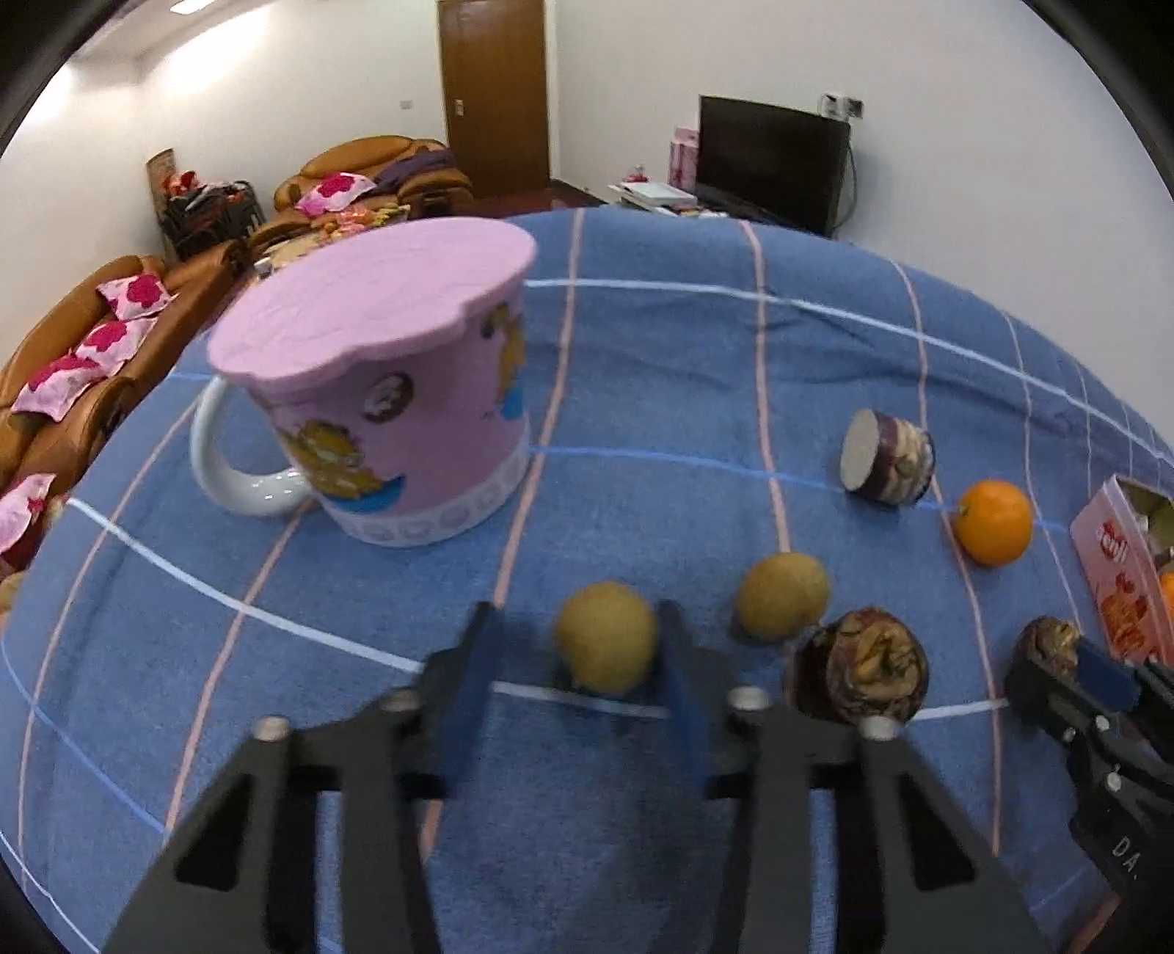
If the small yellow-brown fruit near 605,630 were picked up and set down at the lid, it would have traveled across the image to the left.
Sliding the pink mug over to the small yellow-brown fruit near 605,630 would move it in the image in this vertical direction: down.
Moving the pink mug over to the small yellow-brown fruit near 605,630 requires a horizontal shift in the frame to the right.
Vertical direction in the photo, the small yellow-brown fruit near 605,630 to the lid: up.
